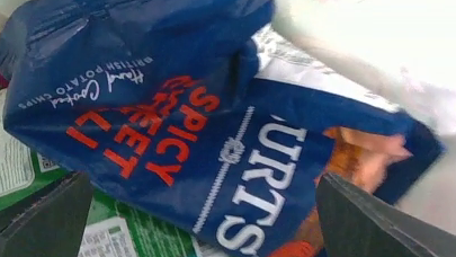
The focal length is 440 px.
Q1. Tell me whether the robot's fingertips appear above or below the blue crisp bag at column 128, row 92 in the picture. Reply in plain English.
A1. In the picture, the robot's fingertips are below the blue crisp bag at column 128, row 92.

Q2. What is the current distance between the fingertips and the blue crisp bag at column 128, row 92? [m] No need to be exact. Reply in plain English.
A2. About 0.04 m straight-line.

